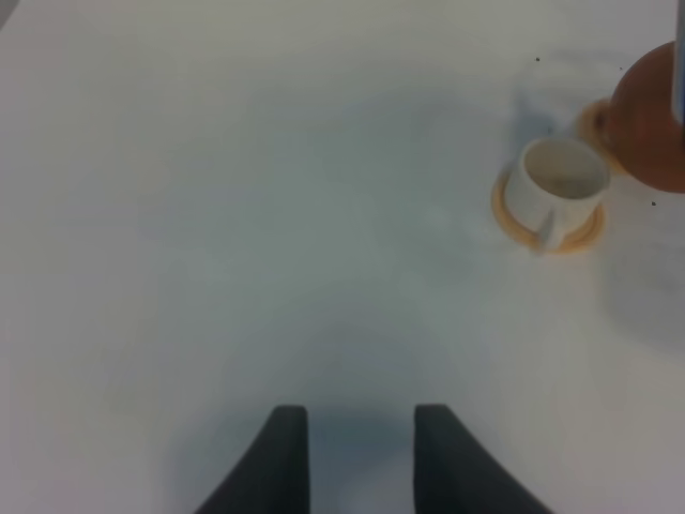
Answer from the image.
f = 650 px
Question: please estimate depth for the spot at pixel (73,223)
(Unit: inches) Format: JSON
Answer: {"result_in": 16.9}

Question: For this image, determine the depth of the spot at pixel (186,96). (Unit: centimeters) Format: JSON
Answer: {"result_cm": 48.4}

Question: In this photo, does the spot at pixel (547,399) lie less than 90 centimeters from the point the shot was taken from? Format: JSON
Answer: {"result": true}

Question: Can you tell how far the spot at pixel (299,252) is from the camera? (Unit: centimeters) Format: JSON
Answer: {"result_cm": 42.3}

